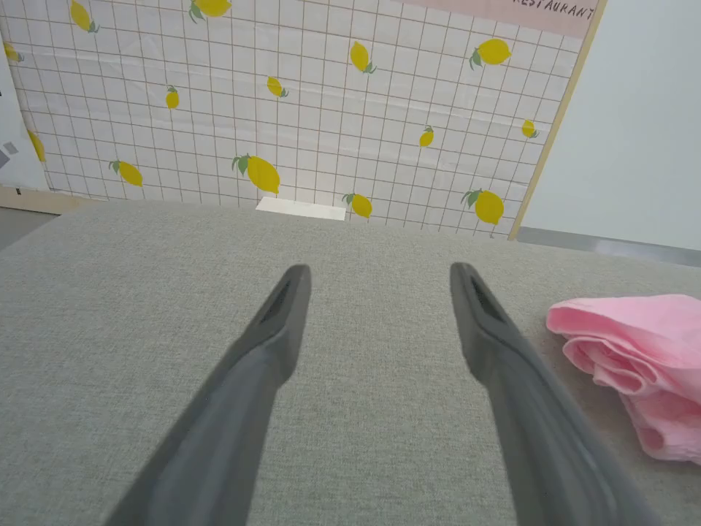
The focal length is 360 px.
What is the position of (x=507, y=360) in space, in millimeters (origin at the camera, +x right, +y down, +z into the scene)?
(38, 24, 87)

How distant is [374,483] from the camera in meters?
0.186

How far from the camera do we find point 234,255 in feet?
1.143

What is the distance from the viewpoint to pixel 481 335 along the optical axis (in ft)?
0.314

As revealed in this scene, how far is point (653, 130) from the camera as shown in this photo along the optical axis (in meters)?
0.938

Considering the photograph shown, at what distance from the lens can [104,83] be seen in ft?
2.640

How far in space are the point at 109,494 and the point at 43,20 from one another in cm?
99.9

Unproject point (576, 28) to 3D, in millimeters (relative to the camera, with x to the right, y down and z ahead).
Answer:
(469, -489, 693)

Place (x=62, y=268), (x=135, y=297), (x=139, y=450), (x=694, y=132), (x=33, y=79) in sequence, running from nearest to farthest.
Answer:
(x=139, y=450) < (x=135, y=297) < (x=62, y=268) < (x=33, y=79) < (x=694, y=132)

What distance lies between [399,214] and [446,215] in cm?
12.5

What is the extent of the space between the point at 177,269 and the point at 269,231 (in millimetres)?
105

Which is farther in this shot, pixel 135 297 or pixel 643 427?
pixel 135 297

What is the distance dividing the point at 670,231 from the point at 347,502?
142.9 centimetres

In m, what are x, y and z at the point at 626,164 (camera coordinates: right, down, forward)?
(0.813, -0.290, 0.999)

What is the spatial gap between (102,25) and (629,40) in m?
1.227

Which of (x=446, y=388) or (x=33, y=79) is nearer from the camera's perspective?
(x=446, y=388)

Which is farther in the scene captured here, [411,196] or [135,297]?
[411,196]

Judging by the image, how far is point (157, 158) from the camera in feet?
2.963

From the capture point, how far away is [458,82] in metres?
0.765

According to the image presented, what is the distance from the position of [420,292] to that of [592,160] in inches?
38.86

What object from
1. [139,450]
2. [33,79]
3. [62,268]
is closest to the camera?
[139,450]

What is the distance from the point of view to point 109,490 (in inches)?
6.82

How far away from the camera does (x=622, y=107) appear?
91.0 centimetres
